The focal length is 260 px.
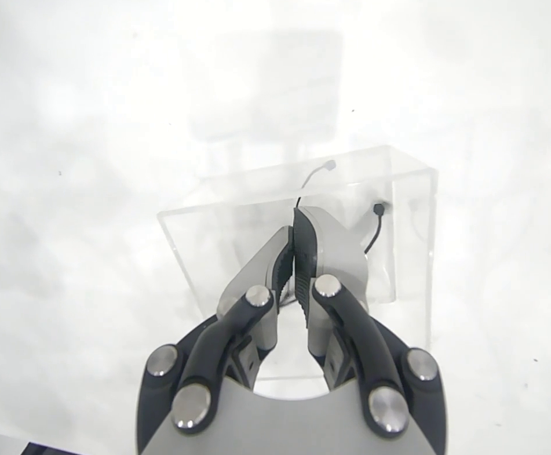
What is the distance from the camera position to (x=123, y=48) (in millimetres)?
112

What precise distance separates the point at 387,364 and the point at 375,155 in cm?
8.6

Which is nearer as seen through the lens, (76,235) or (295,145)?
(295,145)

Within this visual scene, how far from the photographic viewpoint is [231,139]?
121mm

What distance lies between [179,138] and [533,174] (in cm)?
16.2

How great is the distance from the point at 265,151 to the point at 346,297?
7.6 centimetres

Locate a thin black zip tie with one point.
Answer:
[298,204]

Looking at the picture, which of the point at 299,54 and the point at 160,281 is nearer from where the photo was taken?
the point at 299,54

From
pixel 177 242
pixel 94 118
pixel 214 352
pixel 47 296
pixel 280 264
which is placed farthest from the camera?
pixel 47 296

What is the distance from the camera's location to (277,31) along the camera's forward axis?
0.100 metres

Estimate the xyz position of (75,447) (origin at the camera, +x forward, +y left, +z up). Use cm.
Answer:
(28.4, 20.4, -22.7)

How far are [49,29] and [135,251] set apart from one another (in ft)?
0.354

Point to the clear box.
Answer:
(415, 239)

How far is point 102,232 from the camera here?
0.156m

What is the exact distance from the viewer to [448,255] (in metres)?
0.129

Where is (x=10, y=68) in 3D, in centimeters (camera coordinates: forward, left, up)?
(12.3, 11.8, 7.2)

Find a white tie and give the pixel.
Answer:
[329,165]

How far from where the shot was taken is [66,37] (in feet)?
0.375

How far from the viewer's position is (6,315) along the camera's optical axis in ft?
0.659

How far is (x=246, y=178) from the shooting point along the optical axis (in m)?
0.128
